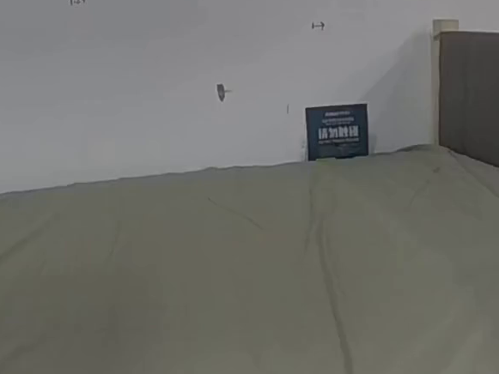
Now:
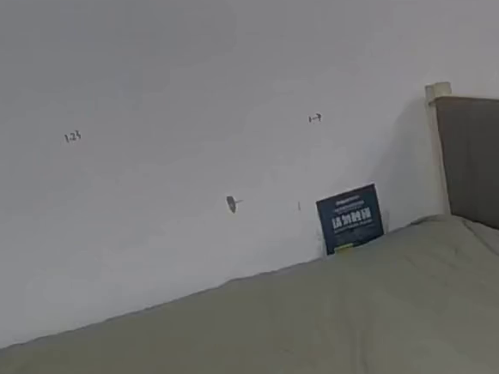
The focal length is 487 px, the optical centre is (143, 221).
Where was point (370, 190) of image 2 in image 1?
[361, 110]
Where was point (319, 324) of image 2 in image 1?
[282, 204]
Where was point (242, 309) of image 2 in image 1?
[211, 187]
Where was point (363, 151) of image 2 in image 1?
[360, 71]
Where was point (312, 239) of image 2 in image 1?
[295, 144]
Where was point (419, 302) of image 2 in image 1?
[387, 200]
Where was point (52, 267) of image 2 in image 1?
[34, 126]
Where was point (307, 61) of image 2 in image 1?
out of view
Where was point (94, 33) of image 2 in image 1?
out of view
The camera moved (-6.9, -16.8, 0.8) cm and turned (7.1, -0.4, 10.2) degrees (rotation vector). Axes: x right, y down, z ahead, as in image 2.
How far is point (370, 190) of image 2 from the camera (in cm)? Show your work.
Same point in image 1: (361, 110)
Lens distortion: too large to triangulate
Estimated depth ~ 124.4 cm
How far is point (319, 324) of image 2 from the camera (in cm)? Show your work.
Same point in image 1: (282, 204)
Lens distortion: too large to triangulate
Estimated depth ~ 89.1 cm
